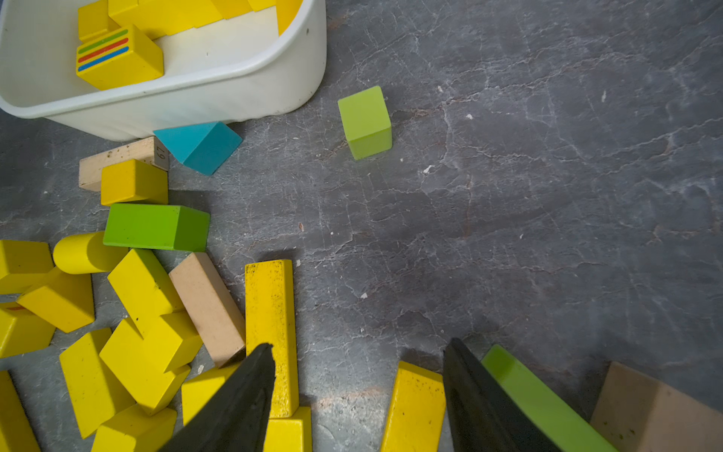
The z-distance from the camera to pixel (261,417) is 0.085 m.
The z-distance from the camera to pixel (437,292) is 0.169 m.
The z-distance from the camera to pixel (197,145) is 0.184 m.
